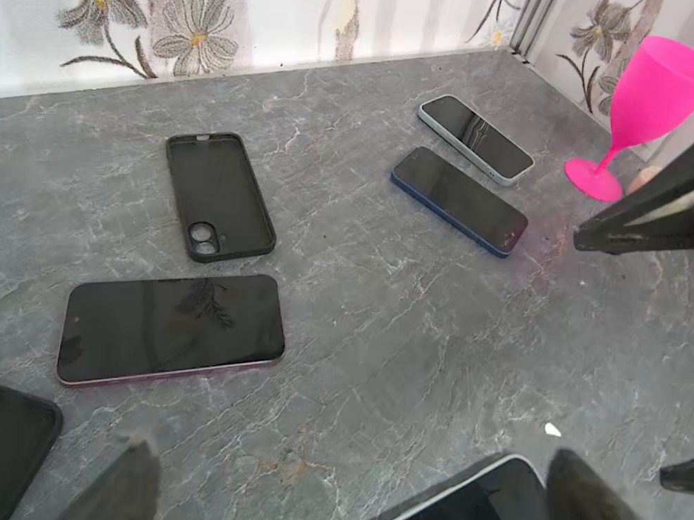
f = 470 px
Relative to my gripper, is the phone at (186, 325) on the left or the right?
left
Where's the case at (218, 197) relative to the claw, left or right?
left
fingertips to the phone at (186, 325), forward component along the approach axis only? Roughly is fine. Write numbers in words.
two hundred millimetres
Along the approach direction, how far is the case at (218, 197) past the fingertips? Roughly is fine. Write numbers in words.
three hundred twenty-four millimetres
